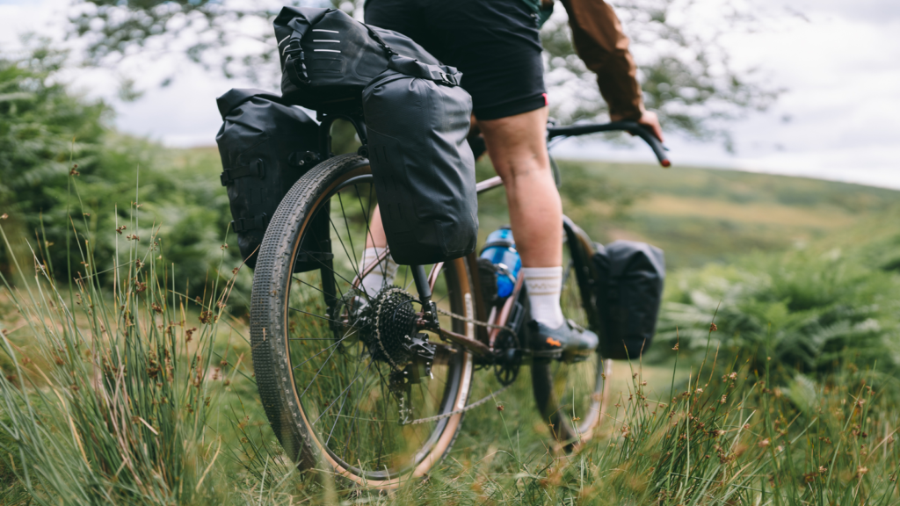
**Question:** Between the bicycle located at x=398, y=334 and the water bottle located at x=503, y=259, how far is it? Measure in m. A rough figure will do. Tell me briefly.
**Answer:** It's about 0.6 metres.

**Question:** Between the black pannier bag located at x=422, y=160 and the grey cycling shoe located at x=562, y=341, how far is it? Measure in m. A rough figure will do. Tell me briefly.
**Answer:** It's about 0.8 metres.

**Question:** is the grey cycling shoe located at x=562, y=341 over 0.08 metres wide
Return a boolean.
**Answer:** true

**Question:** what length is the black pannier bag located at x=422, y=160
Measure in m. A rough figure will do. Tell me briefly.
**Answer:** I'd say 0.4 metres.

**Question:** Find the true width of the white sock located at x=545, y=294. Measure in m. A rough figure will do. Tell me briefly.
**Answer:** Somewhere near 0.1 metres.

